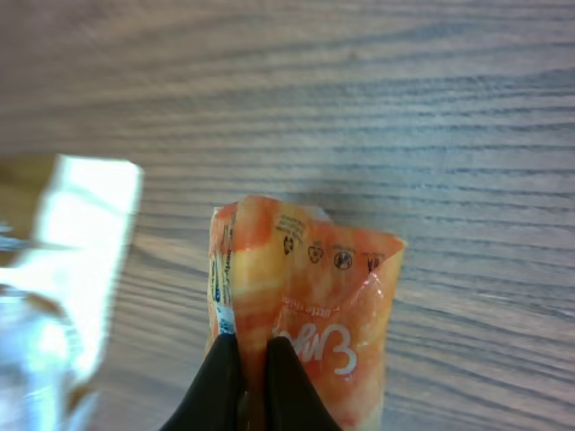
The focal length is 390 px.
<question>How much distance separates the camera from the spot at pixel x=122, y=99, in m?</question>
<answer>~0.203 meters</answer>
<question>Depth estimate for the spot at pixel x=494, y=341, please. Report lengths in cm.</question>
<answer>~17.4 centimeters</answer>
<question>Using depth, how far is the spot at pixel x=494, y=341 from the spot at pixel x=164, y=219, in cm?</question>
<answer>~16.3 centimeters</answer>
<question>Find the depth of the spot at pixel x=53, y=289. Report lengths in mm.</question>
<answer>~183 millimeters</answer>
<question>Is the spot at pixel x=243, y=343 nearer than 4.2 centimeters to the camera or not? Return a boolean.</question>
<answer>false</answer>
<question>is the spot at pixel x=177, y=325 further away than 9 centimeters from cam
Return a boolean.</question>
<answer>true</answer>
